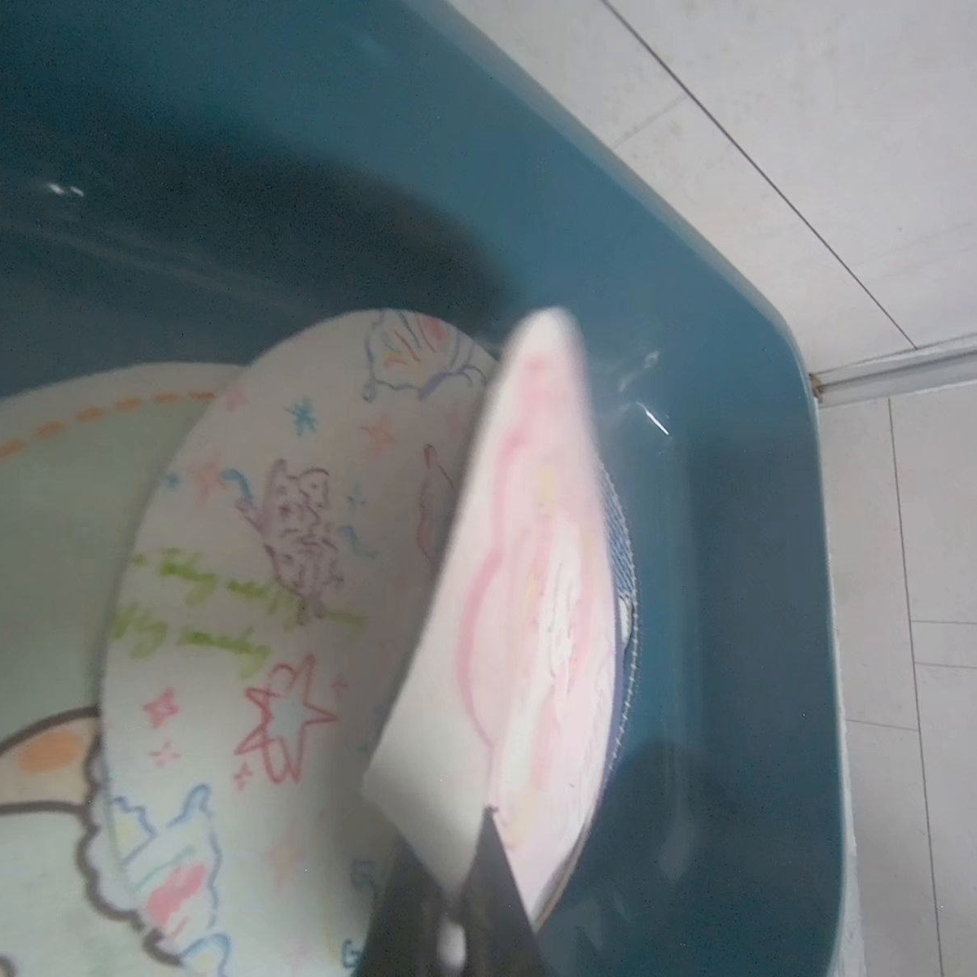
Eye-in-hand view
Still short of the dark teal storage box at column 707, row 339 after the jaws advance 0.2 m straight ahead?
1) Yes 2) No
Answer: 2) No
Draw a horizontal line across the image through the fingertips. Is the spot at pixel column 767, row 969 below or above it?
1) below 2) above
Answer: 1) below
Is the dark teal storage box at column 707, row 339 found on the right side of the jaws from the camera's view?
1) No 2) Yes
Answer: 2) Yes
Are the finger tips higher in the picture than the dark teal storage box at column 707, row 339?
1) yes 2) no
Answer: 2) no
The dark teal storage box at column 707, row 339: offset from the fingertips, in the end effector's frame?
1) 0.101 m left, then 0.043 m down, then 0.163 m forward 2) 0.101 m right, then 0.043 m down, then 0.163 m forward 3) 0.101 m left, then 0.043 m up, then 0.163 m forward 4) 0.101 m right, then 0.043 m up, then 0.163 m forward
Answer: 4) 0.101 m right, then 0.043 m up, then 0.163 m forward
